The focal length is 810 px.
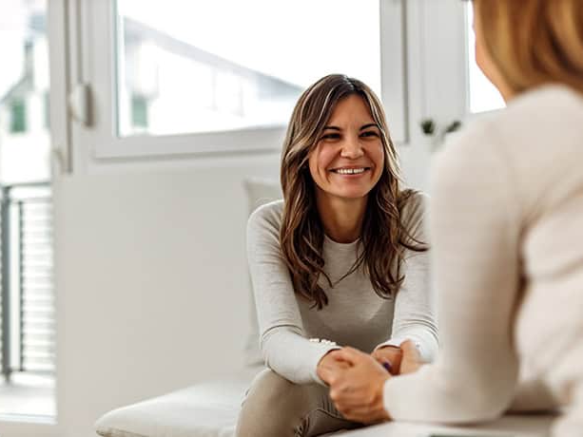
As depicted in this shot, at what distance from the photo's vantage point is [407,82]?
247 cm

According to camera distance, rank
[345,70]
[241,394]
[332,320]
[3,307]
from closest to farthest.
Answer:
1. [332,320]
2. [241,394]
3. [345,70]
4. [3,307]

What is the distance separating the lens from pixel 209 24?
2860 mm

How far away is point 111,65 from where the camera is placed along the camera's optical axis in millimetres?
2974

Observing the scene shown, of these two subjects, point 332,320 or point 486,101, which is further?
point 486,101

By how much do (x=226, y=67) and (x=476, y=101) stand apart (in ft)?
2.97

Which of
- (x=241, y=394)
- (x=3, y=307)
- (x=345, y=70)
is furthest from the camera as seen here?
(x=3, y=307)

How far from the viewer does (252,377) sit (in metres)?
2.43

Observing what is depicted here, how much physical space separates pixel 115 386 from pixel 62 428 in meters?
0.30

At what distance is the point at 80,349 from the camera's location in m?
3.01

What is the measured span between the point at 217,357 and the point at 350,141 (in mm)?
1283

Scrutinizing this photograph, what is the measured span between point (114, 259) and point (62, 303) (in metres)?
0.30

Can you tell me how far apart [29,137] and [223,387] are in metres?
2.48

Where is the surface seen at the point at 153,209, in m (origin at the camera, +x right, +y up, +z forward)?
(-0.49, 0.03, 2.87)

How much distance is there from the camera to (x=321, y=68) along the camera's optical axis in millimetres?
2643

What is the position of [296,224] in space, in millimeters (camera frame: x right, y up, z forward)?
(10, -13, 1709)

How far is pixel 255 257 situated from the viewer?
1.72m

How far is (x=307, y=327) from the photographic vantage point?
176cm

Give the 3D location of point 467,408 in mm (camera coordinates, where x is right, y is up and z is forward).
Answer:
(176, -191, 814)

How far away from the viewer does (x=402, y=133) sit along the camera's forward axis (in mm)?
2468

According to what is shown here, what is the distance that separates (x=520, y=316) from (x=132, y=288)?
2313mm

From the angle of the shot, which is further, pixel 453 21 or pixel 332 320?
pixel 453 21
